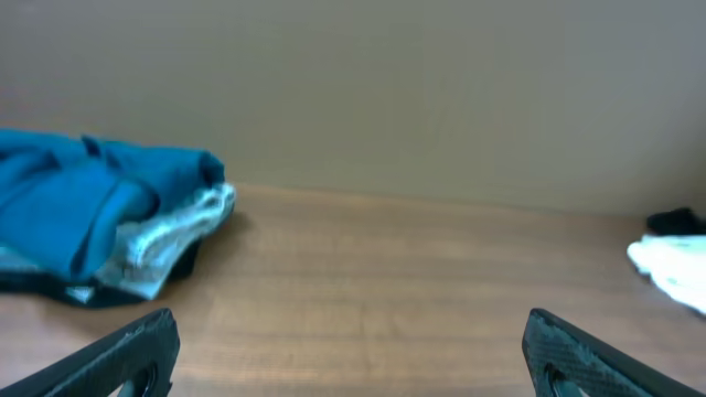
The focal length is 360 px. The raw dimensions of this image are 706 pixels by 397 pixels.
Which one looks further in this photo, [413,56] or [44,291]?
[413,56]

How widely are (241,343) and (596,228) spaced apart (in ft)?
2.226

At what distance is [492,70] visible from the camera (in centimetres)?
57.6

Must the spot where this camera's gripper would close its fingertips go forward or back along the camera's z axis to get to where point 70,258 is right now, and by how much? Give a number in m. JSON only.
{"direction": "forward", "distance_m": 0.182}

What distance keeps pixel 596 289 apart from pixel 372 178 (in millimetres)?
387

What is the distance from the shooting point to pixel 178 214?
15.30 inches

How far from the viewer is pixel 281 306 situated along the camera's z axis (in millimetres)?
395

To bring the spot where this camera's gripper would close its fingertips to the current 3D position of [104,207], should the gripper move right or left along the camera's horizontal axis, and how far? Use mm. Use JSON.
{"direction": "left", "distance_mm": 216}

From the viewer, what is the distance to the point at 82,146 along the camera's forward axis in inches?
15.64

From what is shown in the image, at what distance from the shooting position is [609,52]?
1.894ft

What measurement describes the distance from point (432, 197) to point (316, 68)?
1.051 ft

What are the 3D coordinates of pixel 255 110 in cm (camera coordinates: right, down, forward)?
(-15.8, -14.3, 57.5)

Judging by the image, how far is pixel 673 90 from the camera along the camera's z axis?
0.622 meters

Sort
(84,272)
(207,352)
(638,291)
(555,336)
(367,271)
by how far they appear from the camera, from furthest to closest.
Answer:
1. (638,291)
2. (367,271)
3. (207,352)
4. (84,272)
5. (555,336)

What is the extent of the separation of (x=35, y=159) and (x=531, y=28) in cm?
65.3

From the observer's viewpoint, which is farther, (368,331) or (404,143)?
(404,143)

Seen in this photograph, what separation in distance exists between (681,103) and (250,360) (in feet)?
2.667

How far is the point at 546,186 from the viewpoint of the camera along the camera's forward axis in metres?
0.701

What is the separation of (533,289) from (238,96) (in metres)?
0.521

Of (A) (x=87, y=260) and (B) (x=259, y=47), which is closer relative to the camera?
(A) (x=87, y=260)

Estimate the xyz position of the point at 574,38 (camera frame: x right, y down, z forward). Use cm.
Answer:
(35.0, -25.6, 56.1)

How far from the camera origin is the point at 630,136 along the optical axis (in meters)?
0.659

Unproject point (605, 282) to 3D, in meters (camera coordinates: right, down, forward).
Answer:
(0.376, 0.125, 0.530)

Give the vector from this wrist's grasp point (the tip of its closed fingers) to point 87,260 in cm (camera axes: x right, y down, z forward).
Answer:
(-21.4, 1.6, 19.1)

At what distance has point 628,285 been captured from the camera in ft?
1.763

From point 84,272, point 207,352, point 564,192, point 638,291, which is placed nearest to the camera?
point 84,272

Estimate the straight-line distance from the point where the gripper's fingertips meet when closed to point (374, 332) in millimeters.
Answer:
307
